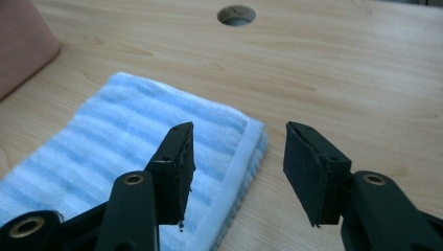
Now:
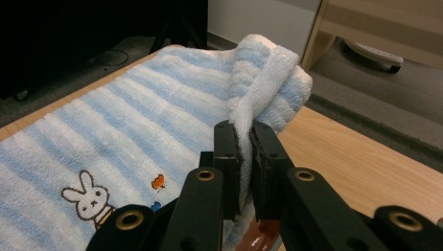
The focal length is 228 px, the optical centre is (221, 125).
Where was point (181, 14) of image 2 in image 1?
out of view
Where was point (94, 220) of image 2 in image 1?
out of view
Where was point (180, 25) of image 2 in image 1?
out of view
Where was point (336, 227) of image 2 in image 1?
on the gripper
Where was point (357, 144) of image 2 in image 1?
out of view
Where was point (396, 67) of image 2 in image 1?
out of view
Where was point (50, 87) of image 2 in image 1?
out of view
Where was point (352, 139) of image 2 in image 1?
out of view
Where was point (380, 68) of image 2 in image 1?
out of view
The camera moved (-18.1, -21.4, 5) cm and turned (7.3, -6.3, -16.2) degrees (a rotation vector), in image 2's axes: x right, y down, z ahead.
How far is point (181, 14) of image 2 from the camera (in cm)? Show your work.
Same point in image 1: out of view, so can't triangulate
Depth ≈ 126.1 cm
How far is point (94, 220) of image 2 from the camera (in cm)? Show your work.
Same point in image 1: out of view, so can't triangulate
Depth ≈ 10.2 cm
